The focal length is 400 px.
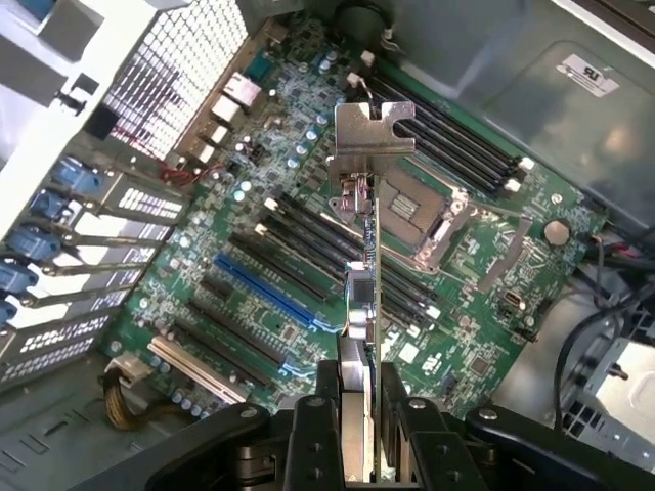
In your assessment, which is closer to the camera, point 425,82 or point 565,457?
point 565,457

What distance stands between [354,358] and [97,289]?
21.0cm

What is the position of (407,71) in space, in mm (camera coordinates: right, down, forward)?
(65, -143, 320)

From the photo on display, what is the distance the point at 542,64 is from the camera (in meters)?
0.226

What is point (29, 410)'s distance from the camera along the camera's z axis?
0.236 metres

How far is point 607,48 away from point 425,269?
18.0 cm

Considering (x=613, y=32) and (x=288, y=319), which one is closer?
(x=613, y=32)

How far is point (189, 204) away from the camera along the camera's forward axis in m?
0.320

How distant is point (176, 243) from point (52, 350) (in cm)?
11.1

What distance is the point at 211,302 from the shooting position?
1.053 feet

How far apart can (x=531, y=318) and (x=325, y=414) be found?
0.887 feet

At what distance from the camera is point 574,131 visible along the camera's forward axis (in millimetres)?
261

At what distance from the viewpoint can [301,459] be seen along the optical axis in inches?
3.12

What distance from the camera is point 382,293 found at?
314 millimetres

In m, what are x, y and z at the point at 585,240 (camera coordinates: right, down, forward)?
(0.204, -0.007, 0.315)

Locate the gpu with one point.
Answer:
[370, 143]

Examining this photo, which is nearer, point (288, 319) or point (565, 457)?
point (565, 457)

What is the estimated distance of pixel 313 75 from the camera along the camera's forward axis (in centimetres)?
32.3
